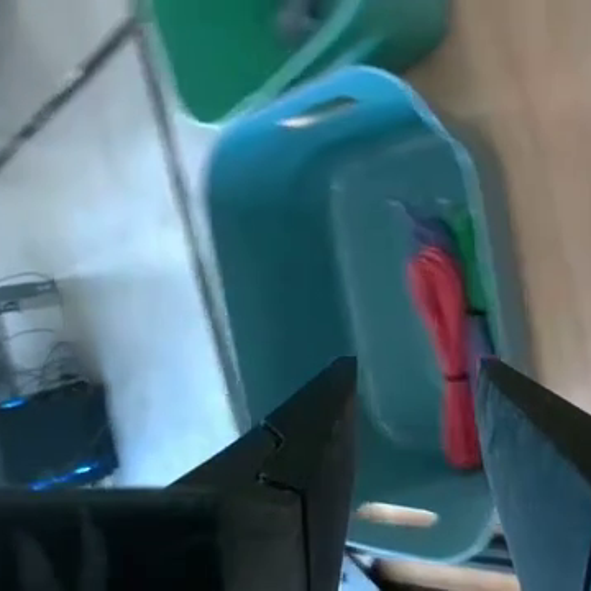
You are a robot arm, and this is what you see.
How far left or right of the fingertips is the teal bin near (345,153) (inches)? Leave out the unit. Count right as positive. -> -1.3
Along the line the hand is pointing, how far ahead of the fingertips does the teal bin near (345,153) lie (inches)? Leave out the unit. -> 12.9
